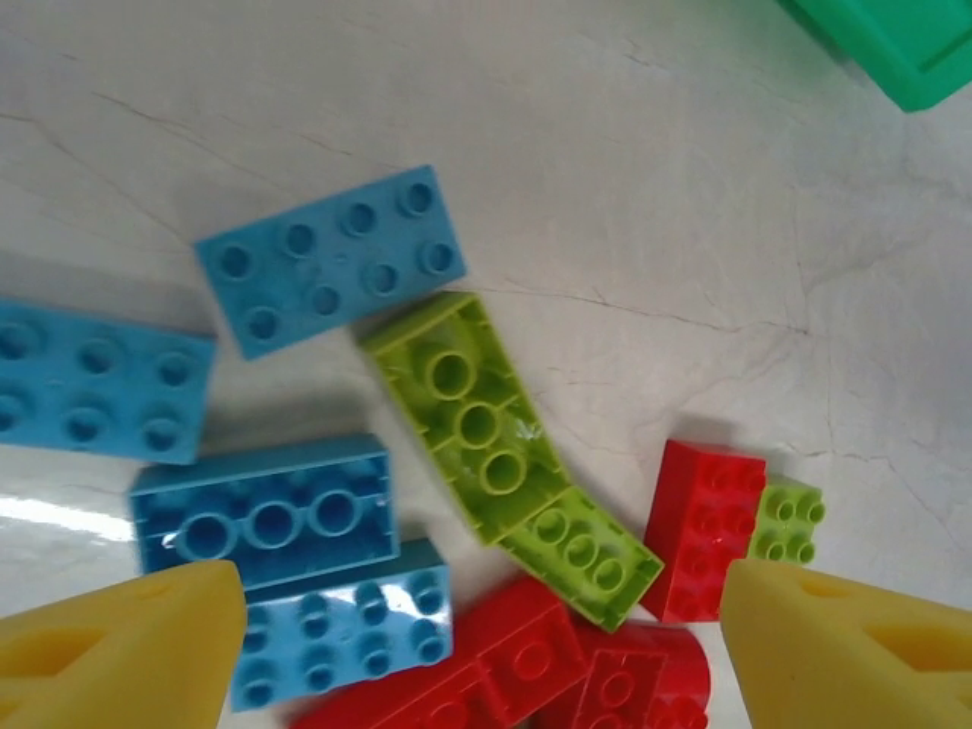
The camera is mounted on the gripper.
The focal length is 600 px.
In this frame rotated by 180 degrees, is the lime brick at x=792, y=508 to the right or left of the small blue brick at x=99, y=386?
left
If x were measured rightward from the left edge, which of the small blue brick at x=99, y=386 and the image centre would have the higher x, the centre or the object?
the centre
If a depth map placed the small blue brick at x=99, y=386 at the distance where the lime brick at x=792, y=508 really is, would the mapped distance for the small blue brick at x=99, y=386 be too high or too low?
too high
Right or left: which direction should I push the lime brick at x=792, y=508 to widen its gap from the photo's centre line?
right
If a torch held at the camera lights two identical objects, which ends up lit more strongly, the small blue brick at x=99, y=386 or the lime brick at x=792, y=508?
the small blue brick
